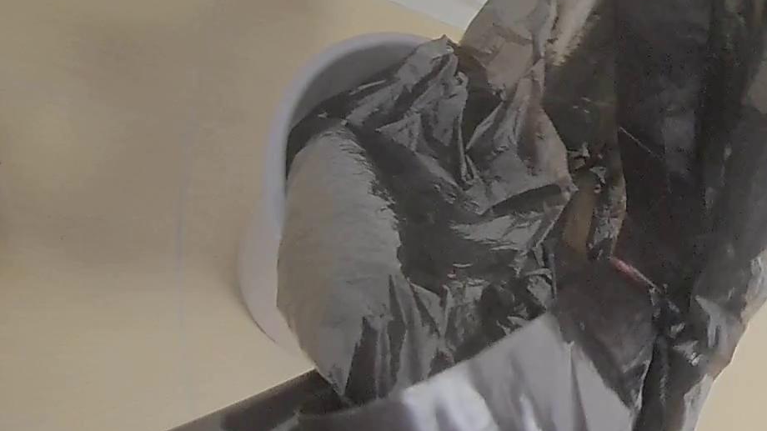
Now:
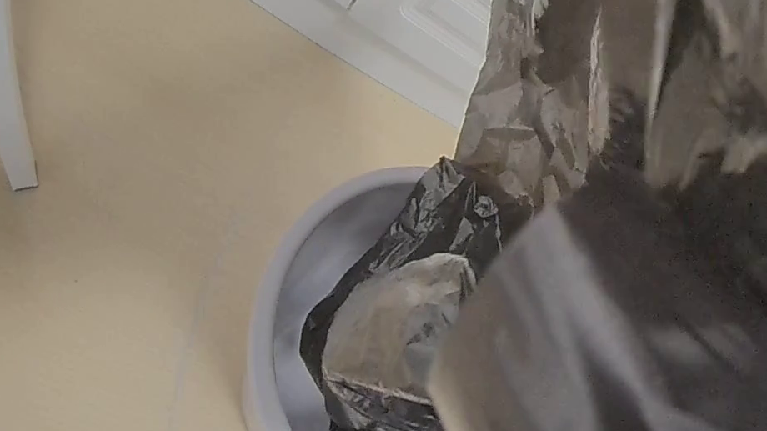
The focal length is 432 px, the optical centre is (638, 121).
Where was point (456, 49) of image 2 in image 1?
out of view
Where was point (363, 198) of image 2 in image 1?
[331, 69]
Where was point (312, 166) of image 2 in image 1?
[250, 59]
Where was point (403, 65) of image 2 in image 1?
out of view
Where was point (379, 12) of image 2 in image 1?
out of view
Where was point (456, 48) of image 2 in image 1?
out of view
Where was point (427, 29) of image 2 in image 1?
out of view
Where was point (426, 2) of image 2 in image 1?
out of view
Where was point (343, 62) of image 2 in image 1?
out of view
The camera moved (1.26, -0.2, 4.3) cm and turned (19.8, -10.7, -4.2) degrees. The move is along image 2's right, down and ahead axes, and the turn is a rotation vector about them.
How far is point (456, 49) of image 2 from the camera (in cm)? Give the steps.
Match in image 1: out of view, so can't triangulate
Estimated depth ≈ 52.7 cm
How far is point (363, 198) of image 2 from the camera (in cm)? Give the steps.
Match in image 1: (331, 69)
Lens distortion: too large to triangulate
Estimated depth ≈ 21.4 cm
